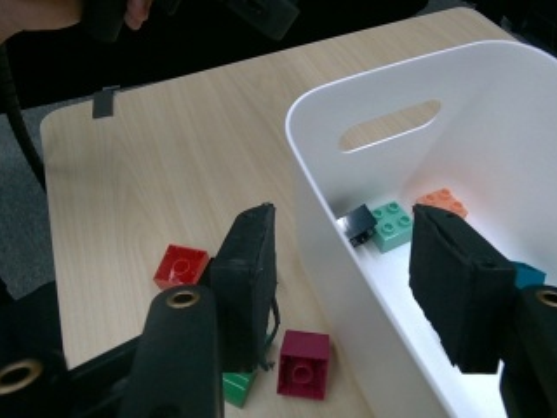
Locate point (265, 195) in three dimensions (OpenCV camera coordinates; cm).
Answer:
(-1.1, -1.2, 35.5)

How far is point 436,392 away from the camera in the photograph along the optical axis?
0.119m

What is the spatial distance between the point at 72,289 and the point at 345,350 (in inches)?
8.54

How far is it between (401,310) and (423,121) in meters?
0.224

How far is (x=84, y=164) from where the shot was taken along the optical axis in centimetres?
38.8

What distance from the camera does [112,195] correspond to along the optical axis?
36.4cm

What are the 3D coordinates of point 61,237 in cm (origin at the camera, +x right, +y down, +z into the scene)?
(-18.4, 2.5, 34.0)

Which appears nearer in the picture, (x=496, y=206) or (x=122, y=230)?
(x=496, y=206)

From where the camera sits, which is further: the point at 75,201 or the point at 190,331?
the point at 75,201

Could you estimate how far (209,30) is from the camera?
964 millimetres

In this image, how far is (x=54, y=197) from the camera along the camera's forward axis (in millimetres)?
366

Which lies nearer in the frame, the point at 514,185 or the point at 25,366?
the point at 25,366

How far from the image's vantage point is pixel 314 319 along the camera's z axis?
0.934ft

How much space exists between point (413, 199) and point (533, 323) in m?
0.282

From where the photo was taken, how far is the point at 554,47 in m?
1.435

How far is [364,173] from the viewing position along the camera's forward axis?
0.937ft

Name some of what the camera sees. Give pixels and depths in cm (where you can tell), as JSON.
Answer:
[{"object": "mint brick", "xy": [392, 225], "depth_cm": 29.4}, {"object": "bin wall", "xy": [326, 235]}, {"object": "orange brick", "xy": [441, 202]}, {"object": "blue brick", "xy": [528, 276], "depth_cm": 26.0}, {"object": "black brick", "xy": [361, 225], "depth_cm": 28.7}]

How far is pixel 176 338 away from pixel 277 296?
24.4 centimetres
